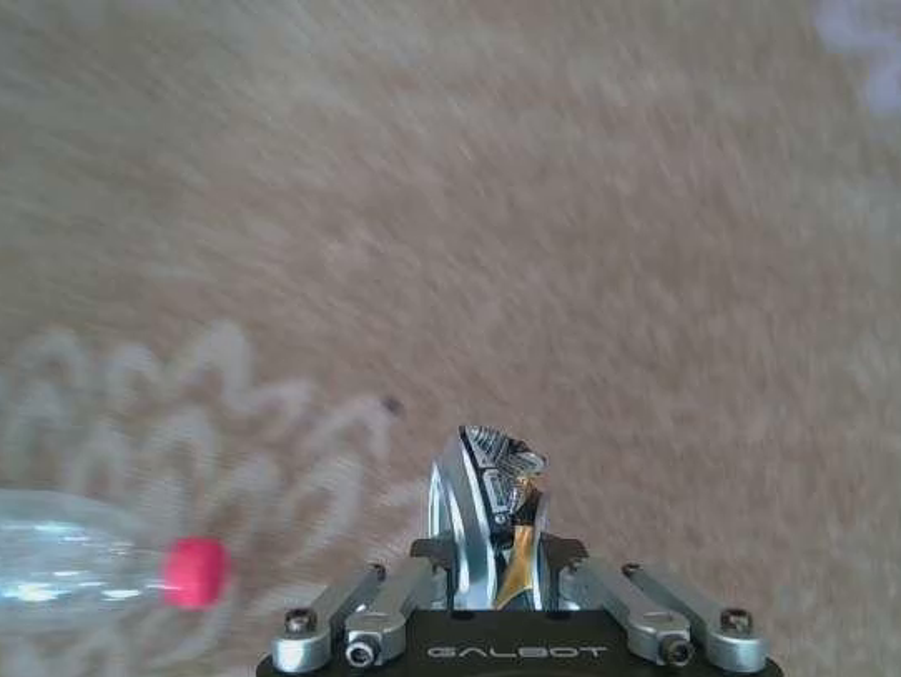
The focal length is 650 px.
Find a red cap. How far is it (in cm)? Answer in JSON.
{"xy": [195, 566], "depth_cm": 28.9}
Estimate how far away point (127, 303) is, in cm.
38.1
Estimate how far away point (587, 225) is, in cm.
39.3
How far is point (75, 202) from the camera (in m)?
0.405
